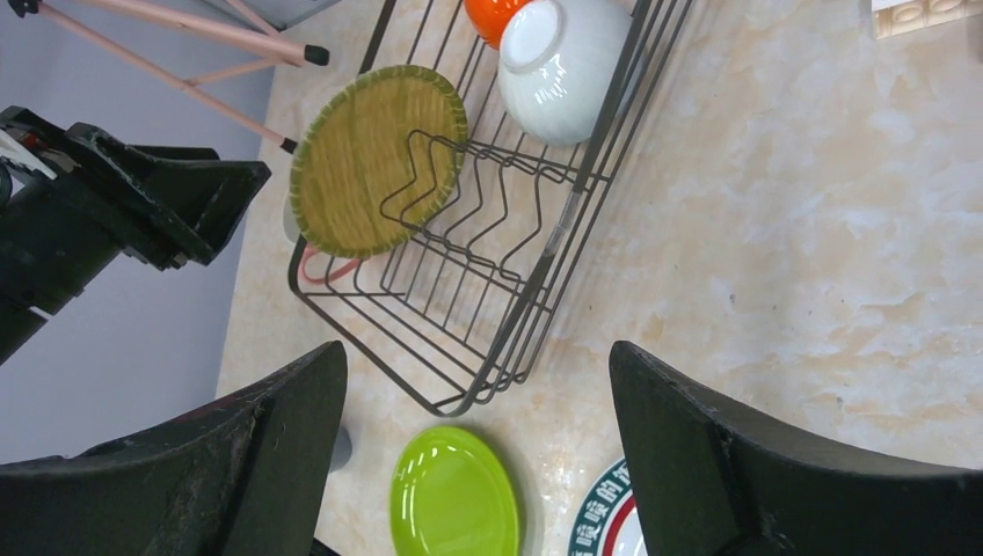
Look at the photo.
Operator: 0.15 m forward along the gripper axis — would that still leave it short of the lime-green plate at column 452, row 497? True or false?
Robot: False.
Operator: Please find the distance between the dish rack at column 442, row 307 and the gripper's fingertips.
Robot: Roughly 35.0 cm.
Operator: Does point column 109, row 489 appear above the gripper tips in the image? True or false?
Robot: False.
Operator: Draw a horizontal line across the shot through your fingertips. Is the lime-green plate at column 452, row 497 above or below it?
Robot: Below.
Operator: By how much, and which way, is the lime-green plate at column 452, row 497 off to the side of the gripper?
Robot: Left 3.1 cm.
